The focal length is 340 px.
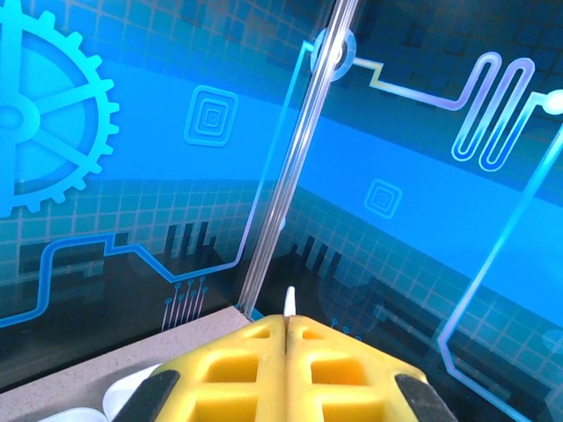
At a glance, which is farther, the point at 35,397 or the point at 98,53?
the point at 35,397

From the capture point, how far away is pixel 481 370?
67.8 centimetres

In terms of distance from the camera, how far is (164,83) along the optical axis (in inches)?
22.72

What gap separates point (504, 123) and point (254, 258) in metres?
0.688

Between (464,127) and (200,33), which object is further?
(464,127)

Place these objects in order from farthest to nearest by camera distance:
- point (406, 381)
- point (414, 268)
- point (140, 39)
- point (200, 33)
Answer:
point (414, 268)
point (200, 33)
point (140, 39)
point (406, 381)

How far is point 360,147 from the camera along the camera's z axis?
2.633 ft

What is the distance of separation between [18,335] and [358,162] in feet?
2.459

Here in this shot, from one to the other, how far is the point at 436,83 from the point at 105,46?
0.601 m

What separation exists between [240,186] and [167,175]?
0.206m

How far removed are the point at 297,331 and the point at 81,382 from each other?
762 millimetres

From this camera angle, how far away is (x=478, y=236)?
66.1 cm

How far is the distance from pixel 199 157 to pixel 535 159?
625 mm

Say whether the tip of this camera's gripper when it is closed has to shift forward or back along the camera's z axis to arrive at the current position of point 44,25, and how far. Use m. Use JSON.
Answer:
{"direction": "forward", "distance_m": 0.337}

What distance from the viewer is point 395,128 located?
74.7 centimetres

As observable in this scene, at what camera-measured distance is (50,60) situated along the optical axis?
450mm

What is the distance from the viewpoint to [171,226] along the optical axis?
73.0 cm

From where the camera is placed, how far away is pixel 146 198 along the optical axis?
65.3 cm

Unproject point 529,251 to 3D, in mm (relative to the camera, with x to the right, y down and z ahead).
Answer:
(448, 73, 613)

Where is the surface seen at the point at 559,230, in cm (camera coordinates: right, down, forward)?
(47.8, 3.5, 58.4)

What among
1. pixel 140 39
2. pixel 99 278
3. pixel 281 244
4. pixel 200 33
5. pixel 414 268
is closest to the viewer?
pixel 140 39

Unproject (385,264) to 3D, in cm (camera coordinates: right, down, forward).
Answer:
(24.0, 12.4, 78.8)

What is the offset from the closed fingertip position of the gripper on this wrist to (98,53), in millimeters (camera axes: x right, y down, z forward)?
(-264, -260, 393)

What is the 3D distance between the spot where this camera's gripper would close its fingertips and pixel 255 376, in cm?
2.4

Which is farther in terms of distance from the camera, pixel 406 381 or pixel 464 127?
pixel 464 127

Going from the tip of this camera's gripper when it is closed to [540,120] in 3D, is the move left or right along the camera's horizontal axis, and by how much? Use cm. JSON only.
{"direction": "right", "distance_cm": 44.7}

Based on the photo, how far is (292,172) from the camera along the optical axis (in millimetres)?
910
